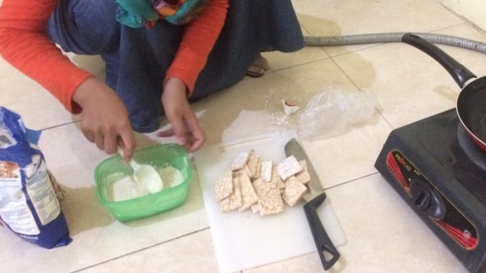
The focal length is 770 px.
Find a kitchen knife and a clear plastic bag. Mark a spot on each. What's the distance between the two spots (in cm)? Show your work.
Kitchen knife: at (313, 207), depth ≈ 138.9 cm
Clear plastic bag: at (323, 111), depth ≈ 160.4 cm
Gap across the image ≈ 16.0 cm
Depth gap = 160.4 - 138.9 = 21.5 cm
Total distance = √(gap across the image² + depth gap²) = √(16.0² + 21.5²) = 26.8 cm
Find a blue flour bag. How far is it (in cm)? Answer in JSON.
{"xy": [12, 173], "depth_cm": 124.8}
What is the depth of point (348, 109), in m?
1.61
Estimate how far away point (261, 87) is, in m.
1.73
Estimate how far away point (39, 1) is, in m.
1.36
